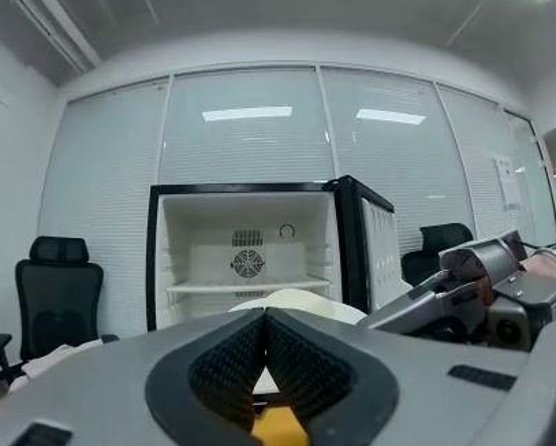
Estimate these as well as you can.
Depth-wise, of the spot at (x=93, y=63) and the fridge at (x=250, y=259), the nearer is the fridge at (x=250, y=259).
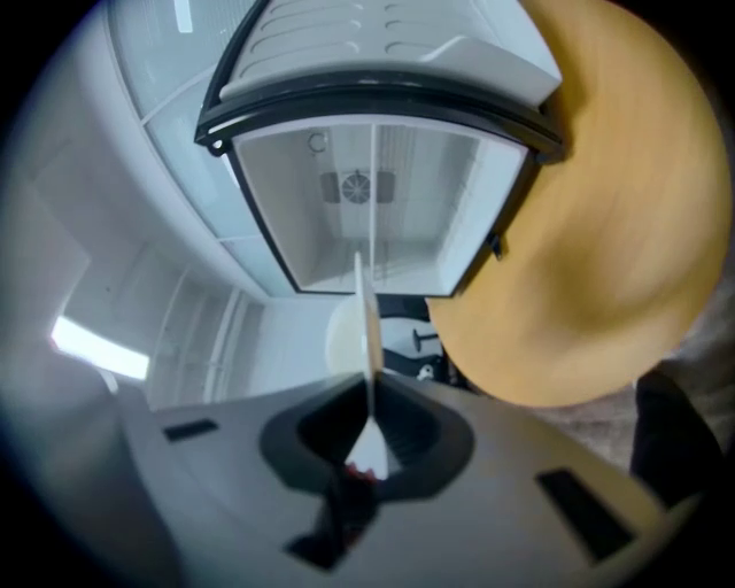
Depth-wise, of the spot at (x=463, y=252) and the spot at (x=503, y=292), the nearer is the spot at (x=503, y=292).
